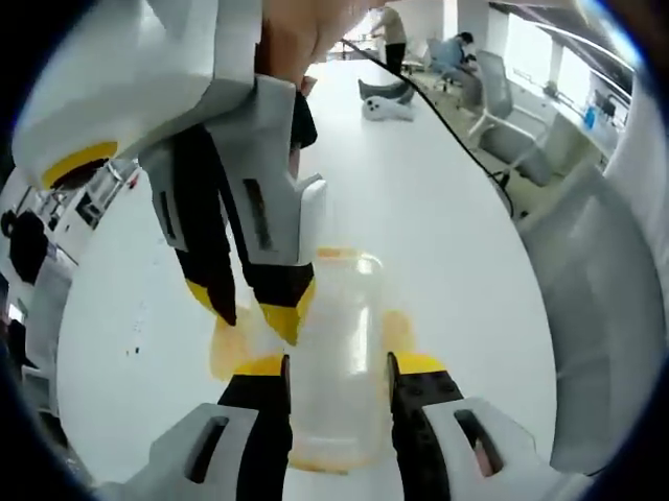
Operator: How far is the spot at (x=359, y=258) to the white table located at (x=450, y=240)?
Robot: ~12.5 centimeters
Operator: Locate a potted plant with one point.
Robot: I can't spot any potted plant.
